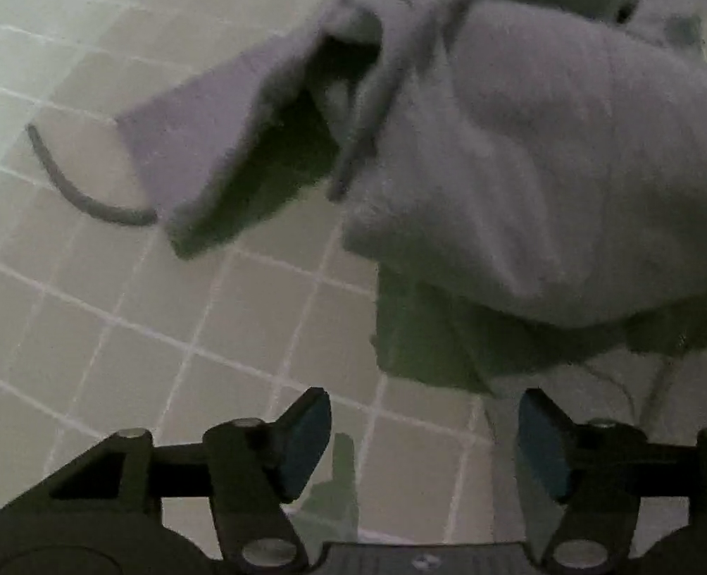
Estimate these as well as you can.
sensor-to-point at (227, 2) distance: 30.0 cm
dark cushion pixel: not in view
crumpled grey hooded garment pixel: (567, 157)
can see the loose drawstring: YES
